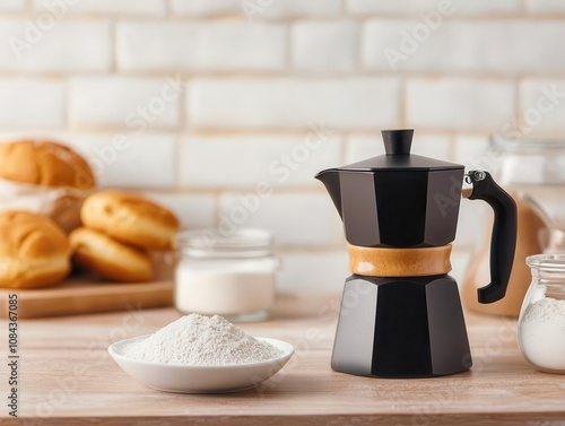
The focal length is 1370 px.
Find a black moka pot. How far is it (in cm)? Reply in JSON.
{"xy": [408, 261], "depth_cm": 98.3}
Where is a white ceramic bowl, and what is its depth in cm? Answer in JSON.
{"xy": [199, 373], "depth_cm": 92.2}
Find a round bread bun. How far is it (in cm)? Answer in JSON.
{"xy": [130, 219], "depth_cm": 124.0}
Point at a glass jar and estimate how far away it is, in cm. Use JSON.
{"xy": [226, 274], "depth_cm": 118.1}
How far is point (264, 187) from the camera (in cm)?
134.8
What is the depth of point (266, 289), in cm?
119.8
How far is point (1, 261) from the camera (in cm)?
120.0
